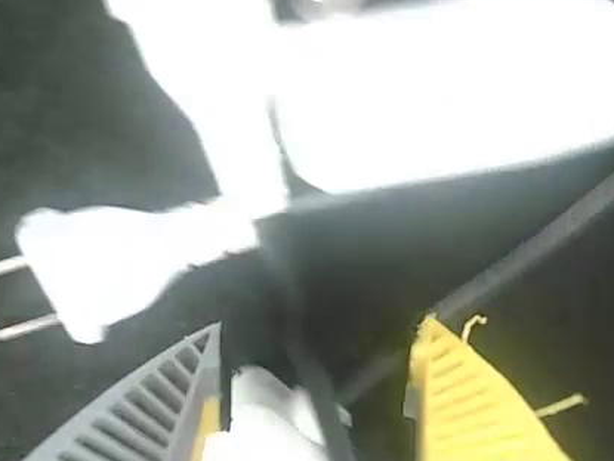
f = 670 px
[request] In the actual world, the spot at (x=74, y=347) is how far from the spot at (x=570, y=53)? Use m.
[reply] That's roughly 0.105 m.
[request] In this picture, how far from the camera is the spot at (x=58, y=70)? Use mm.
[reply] I'd say 115 mm.
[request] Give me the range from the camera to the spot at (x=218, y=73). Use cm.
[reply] Around 11.5 cm.
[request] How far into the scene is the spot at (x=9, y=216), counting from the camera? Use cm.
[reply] It's roughly 12.5 cm from the lens.
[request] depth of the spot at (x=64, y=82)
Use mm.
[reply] The spot at (x=64, y=82) sits about 116 mm away.
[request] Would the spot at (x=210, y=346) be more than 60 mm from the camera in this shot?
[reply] yes
